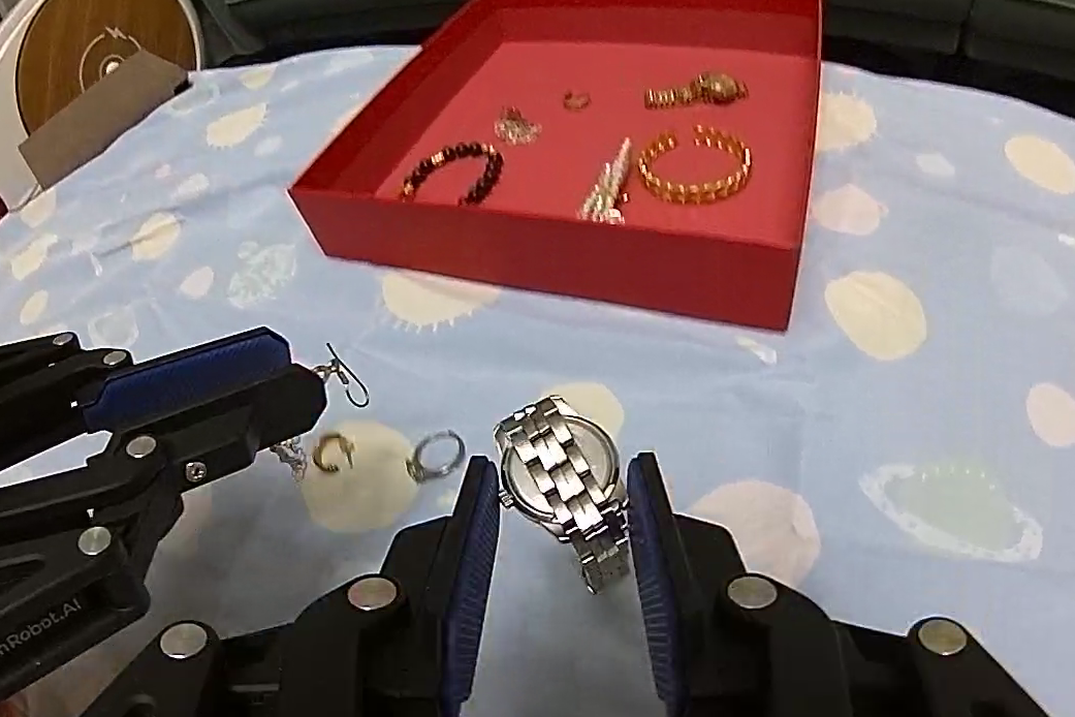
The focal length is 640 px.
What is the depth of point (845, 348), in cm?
23.6
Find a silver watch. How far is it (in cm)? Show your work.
Position in the image: (561, 479)
Edges: (534, 523), (616, 444)
Size in pixels = sqrt((616 - 534)^2 + (523 - 444)^2) = 114 px
Physical size ≈ 2.2 cm
Depth = focal length * physical size / size in pixels = 640 * 2.2 / 114 = 12.4 cm
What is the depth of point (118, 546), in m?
0.085
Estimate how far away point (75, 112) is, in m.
0.562
